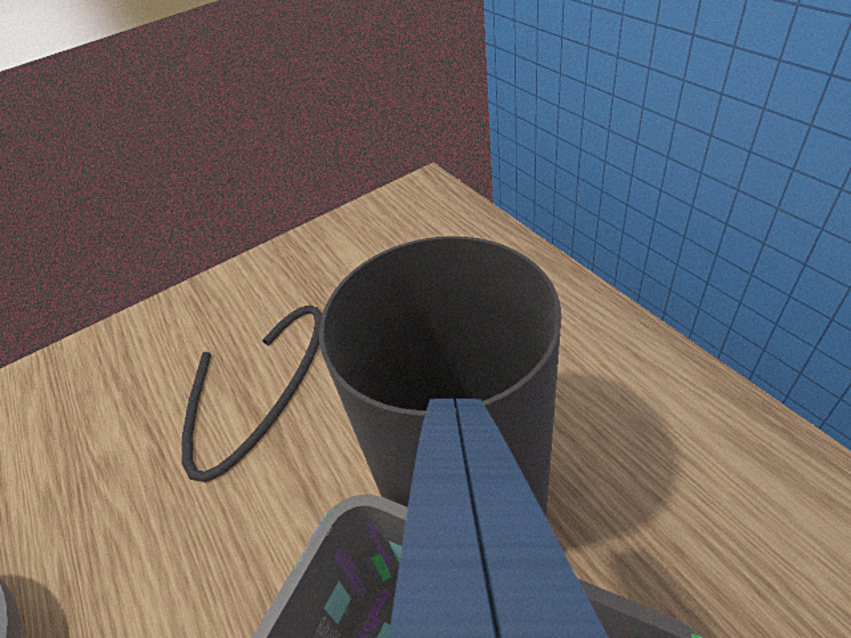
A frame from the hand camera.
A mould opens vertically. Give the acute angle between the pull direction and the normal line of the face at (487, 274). roughly 90°
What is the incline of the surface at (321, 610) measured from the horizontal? roughly 90°
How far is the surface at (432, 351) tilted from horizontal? roughly 90°
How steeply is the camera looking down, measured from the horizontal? roughly 46°
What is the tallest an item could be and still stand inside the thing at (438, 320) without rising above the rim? roughly 137 millimeters
